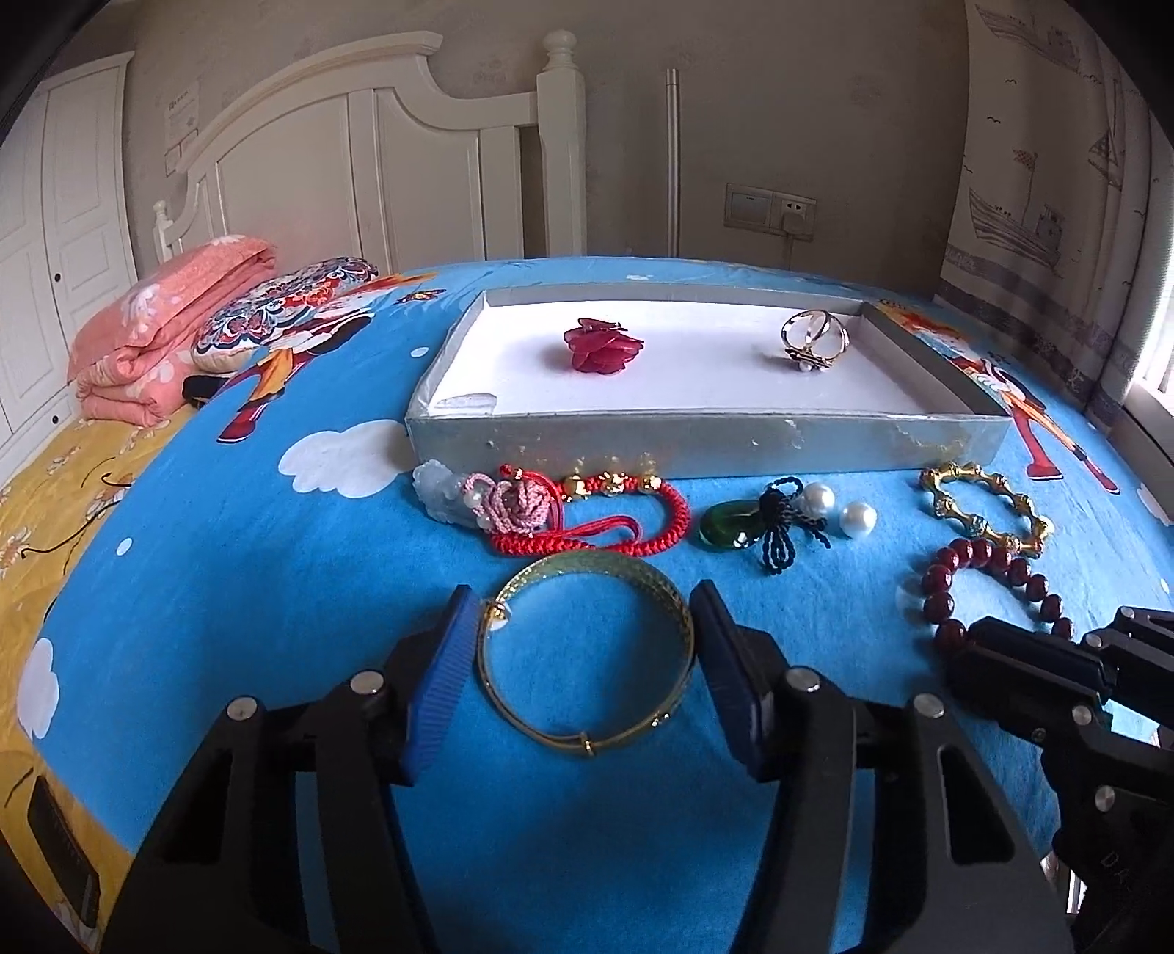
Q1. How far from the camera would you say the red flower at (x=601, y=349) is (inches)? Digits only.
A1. 9.1

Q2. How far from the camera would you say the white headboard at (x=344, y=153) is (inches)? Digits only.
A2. 27.8

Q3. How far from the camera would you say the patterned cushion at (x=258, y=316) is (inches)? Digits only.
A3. 20.9

